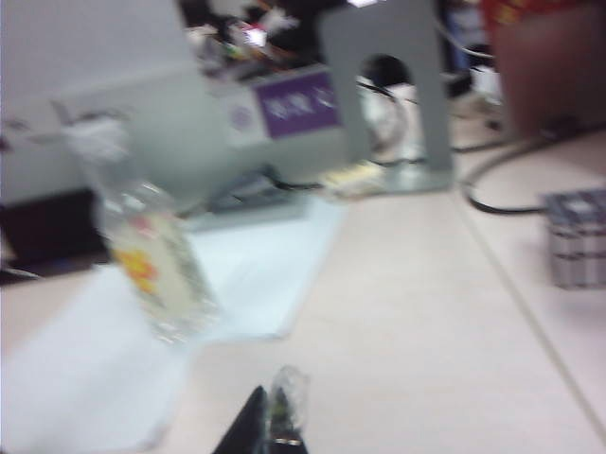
What's the front-to-back distance from the surface at (574, 428) to the surface at (379, 143), relative to the camera, in m? 0.550
Not the pixel distance, the real one: how far is the surface at (7, 69) from the surface at (21, 87), in m? 0.041
How much more depth does the surface at (7, 69) have than the surface at (401, 290), in m? 0.452
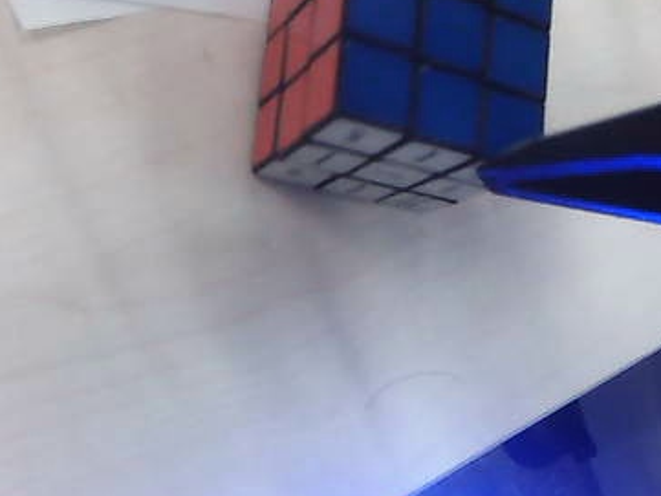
Not the pixel distance, the real one: how far is the surface at (32, 264) from the surface at (257, 174), in m? 0.062
How much more depth does the surface at (495, 474) have than the surface at (447, 154), in m? 0.857
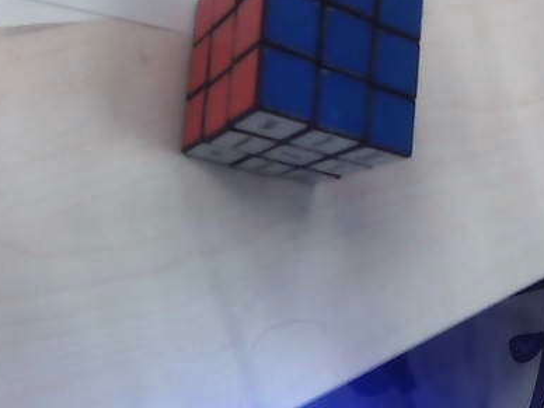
Not the pixel distance, the real one: how far is the surface at (65, 105) from the surface at (28, 222), in m? 0.040
